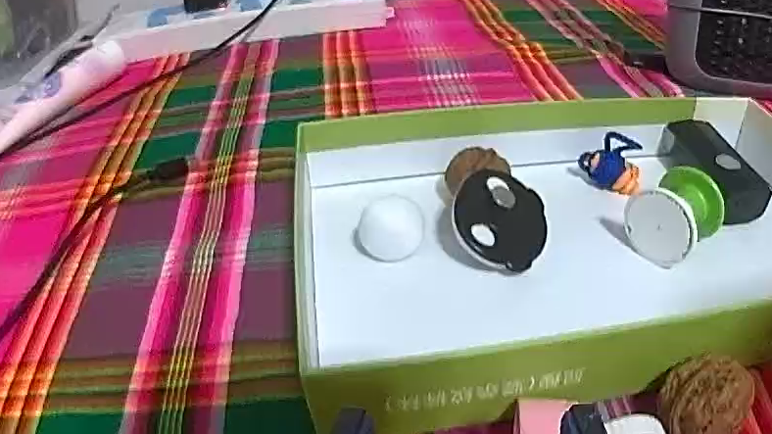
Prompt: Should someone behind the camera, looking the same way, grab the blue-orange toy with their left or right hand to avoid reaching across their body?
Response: right

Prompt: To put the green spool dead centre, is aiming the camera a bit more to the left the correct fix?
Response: no

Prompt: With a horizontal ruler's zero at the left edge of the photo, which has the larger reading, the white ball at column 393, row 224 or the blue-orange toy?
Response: the blue-orange toy

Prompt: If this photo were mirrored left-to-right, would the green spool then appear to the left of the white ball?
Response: yes

